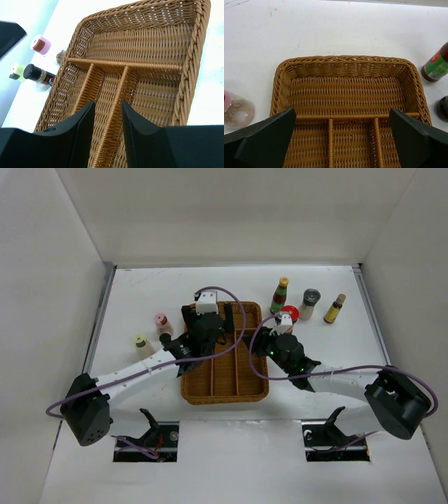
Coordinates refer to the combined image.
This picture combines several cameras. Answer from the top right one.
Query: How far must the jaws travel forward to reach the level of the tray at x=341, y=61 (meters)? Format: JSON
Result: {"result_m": 0.188}
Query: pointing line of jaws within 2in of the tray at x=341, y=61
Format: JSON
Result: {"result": false}
